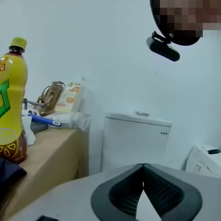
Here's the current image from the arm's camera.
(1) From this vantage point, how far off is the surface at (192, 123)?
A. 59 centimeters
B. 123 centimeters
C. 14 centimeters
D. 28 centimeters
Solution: A
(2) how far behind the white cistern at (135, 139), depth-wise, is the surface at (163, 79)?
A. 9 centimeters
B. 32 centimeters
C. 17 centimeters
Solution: C
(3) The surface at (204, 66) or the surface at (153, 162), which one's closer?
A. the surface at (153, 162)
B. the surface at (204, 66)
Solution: A
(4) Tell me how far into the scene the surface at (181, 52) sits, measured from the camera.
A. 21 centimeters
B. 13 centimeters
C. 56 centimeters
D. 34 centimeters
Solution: C
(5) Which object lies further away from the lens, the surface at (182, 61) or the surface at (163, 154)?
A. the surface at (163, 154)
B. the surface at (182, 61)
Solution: B
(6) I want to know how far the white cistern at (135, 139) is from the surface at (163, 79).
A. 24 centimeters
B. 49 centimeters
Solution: B
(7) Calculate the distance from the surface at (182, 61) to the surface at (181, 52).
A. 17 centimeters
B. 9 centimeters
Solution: B
